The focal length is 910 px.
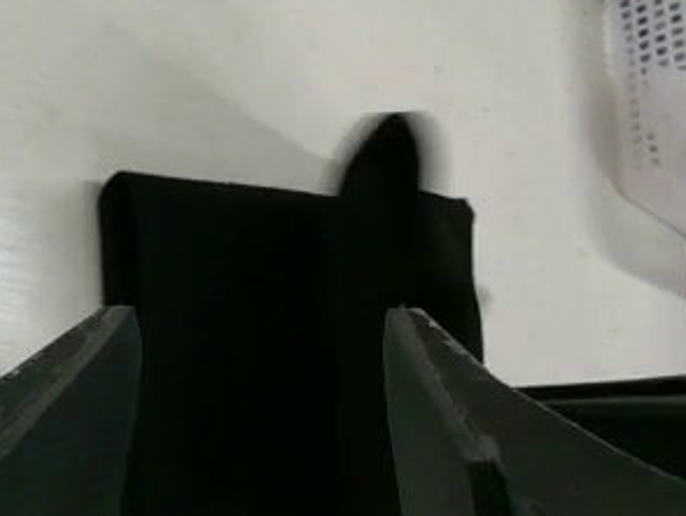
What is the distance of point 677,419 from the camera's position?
0.23m

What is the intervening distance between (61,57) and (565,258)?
1.286 feet

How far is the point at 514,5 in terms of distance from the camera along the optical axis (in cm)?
60.7

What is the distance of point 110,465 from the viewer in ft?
0.43

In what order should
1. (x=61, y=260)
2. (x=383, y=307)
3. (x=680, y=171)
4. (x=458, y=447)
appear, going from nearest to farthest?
(x=458, y=447) → (x=61, y=260) → (x=383, y=307) → (x=680, y=171)

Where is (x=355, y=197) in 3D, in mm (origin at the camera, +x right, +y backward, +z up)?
(5, -410, 28)

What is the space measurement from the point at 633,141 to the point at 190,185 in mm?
461

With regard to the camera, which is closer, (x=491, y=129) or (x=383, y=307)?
(x=383, y=307)

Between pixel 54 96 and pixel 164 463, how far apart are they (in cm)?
12.9

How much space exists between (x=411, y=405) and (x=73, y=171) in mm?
216

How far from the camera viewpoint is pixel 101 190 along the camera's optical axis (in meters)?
0.31

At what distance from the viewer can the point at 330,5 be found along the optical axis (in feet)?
1.44

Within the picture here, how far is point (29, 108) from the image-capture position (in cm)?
29.4

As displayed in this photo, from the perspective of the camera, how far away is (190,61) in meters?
0.36

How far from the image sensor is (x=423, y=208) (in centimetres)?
44.5

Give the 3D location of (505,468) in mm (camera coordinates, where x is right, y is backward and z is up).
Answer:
(14, -82, -18)

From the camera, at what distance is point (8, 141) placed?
0.29 m

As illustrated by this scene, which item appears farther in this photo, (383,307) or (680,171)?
(680,171)

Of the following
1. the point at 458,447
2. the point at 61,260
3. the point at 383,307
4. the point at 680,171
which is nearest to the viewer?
the point at 458,447

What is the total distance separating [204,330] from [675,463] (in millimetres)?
164

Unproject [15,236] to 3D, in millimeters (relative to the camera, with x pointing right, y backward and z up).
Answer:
(-104, -283, 7)

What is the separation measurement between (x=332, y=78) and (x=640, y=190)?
348 millimetres

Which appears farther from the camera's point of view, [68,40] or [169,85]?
[169,85]
